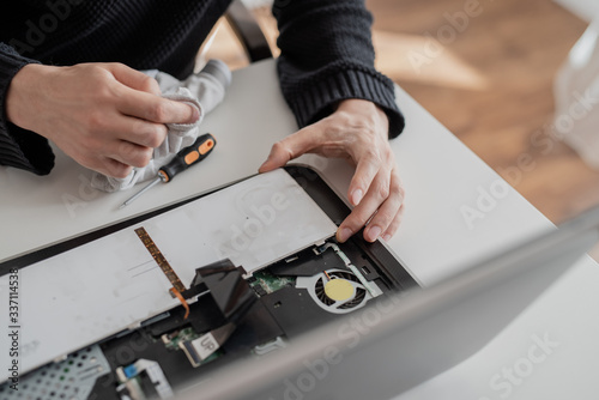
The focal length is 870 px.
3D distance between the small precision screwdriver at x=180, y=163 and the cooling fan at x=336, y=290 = 22 centimeters
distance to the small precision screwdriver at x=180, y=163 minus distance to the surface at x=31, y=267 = 12 centimeters
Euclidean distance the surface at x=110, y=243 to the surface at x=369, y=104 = 33 centimeters
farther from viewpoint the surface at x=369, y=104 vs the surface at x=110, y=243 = The surface at x=369, y=104
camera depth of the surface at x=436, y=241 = 86 centimeters
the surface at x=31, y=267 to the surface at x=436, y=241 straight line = 38 centimeters
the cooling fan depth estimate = 78 centimeters
